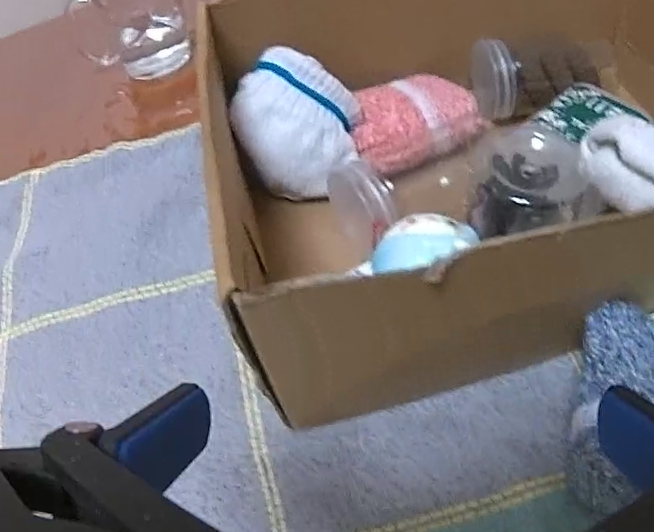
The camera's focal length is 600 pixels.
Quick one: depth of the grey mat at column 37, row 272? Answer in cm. 34.4
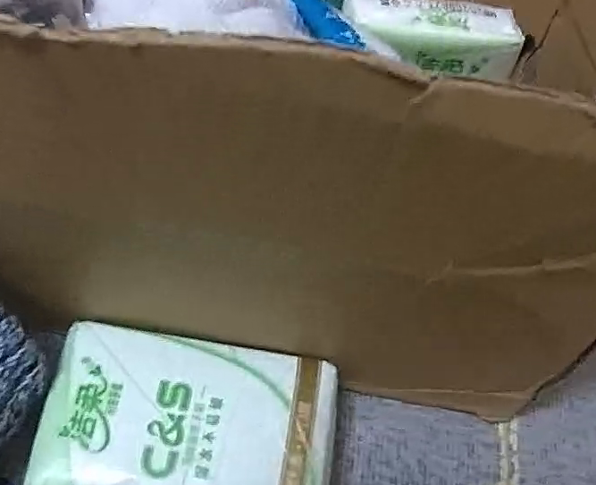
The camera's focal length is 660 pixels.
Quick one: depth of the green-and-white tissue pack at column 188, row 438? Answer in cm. 13.4
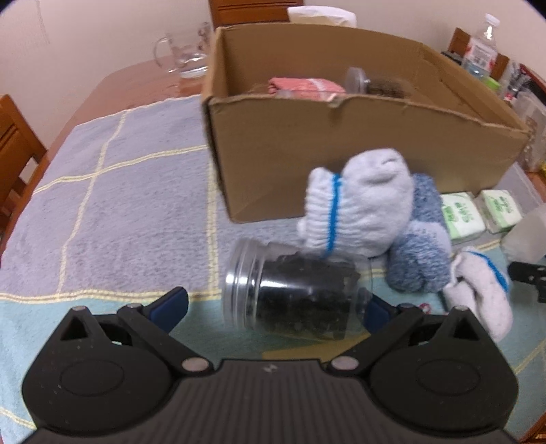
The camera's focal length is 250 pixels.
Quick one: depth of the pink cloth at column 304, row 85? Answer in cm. 26.0
